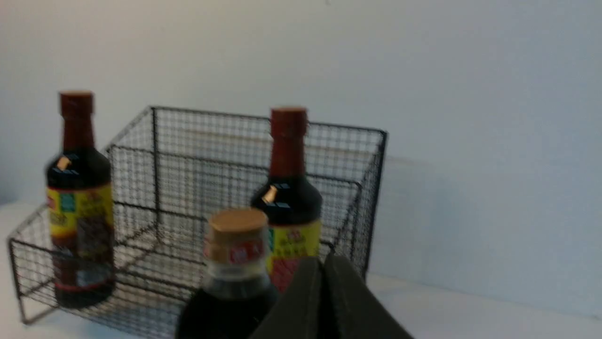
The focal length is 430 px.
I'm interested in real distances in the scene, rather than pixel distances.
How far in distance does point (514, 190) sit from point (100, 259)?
508 millimetres

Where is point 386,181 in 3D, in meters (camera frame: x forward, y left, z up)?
(0.609, -0.110, -0.007)

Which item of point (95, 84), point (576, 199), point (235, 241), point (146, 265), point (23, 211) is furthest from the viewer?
point (23, 211)

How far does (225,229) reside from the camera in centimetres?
22.4

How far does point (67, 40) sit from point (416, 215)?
66.6 centimetres

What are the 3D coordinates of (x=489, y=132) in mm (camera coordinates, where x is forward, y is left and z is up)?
(541, -227, 57)

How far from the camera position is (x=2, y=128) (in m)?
0.875

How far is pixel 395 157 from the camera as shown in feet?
1.949

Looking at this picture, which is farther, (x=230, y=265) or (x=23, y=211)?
(x=23, y=211)

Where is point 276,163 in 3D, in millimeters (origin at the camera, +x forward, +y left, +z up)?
(357, 28, 11)

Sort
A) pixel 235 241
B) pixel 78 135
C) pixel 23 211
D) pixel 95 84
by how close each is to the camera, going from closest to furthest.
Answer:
pixel 235 241
pixel 78 135
pixel 95 84
pixel 23 211

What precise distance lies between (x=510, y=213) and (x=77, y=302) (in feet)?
1.758

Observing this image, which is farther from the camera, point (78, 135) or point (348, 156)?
point (348, 156)

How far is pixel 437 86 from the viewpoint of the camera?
1.798ft

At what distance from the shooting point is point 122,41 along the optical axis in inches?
27.96

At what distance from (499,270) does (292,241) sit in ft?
1.201

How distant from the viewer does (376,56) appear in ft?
1.856

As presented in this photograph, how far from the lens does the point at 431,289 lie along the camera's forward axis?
0.628 meters

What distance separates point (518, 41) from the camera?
502 mm

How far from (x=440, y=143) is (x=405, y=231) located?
0.456ft

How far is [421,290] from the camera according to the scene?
62.4 centimetres

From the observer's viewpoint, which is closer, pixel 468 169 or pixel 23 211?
pixel 468 169

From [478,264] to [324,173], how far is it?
251 mm
